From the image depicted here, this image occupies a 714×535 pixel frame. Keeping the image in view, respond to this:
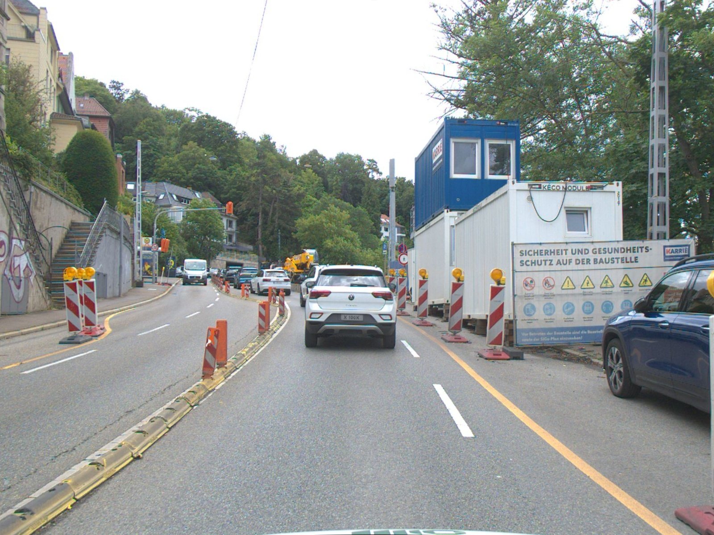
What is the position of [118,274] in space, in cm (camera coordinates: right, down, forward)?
(-1178, 33, 3587)

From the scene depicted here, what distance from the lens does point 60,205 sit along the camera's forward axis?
30.4 m

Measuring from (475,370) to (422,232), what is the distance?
52.8ft

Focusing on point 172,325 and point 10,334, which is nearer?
point 10,334

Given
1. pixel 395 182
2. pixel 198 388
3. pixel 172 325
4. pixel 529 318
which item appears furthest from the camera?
pixel 395 182

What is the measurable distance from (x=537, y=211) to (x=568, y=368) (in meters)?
4.37

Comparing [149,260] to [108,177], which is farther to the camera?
[149,260]

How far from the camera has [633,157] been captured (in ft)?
62.7

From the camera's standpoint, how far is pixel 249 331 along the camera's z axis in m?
17.7

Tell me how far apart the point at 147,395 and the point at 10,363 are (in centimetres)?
486

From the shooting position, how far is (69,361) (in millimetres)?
12451

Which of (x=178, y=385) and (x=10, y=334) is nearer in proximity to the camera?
(x=178, y=385)

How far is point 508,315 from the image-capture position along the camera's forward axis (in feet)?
42.3

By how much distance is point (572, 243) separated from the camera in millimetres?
15004

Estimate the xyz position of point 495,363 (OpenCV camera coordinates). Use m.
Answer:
(2.42, 1.59, 12.56)

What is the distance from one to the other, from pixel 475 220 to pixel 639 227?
171 inches

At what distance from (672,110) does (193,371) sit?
45.9 ft

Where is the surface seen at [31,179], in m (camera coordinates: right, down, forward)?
(-11.67, -3.03, 26.06)

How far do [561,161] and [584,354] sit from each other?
15.3m

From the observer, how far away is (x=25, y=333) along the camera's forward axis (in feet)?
58.2

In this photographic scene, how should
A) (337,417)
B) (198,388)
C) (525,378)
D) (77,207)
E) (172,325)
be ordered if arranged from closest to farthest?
(337,417) < (198,388) < (525,378) < (172,325) < (77,207)

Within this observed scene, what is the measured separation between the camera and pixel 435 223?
24284mm

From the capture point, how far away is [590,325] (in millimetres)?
13010
